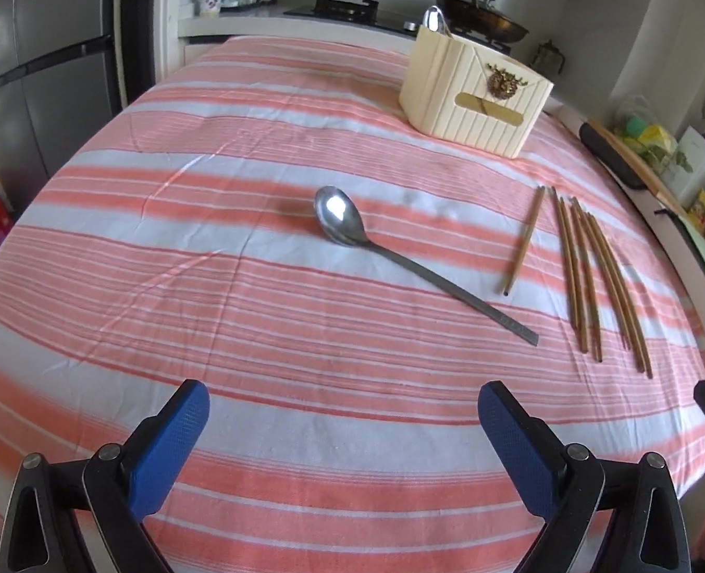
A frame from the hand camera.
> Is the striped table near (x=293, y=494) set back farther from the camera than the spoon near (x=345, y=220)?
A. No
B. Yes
A
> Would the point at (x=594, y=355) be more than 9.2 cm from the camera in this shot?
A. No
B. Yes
B
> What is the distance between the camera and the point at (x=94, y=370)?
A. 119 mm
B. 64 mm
A
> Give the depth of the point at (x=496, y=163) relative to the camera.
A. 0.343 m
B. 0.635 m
A
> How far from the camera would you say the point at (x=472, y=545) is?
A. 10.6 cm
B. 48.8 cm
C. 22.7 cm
A
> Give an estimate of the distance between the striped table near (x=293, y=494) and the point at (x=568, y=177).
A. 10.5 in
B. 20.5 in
B
